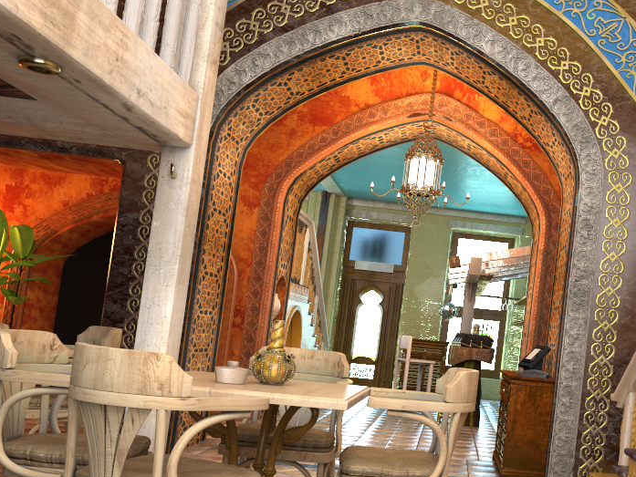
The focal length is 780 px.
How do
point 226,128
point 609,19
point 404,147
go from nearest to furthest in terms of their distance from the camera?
point 609,19 < point 226,128 < point 404,147

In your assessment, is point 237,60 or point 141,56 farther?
point 237,60

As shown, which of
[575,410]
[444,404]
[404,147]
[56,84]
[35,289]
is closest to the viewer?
[444,404]

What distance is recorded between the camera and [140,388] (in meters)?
3.15

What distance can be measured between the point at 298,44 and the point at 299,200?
171 inches

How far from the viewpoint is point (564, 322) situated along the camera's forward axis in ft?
23.8

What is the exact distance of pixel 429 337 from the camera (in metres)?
18.3

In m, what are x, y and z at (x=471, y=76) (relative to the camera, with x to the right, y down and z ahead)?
(1.62, -1.78, 8.49)

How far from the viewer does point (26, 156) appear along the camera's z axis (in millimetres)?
8703

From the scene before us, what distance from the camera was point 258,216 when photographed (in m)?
11.2

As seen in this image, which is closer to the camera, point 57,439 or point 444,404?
point 444,404

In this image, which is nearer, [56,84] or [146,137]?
[56,84]

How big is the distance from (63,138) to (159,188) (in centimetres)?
81

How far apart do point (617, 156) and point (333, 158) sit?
5.01 meters

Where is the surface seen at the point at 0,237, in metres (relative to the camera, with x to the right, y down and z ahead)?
(-3.92, 0.03, 11.31)

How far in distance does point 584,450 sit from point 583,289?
1575 mm

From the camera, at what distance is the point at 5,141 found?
27.5ft

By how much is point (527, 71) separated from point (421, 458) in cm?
465

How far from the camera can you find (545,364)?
322 inches

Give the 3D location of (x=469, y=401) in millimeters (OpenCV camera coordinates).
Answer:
(781, 847, 3948)

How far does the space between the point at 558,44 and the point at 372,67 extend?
2.12m

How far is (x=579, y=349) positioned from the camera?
7098 mm

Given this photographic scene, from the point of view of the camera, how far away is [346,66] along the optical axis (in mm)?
8594
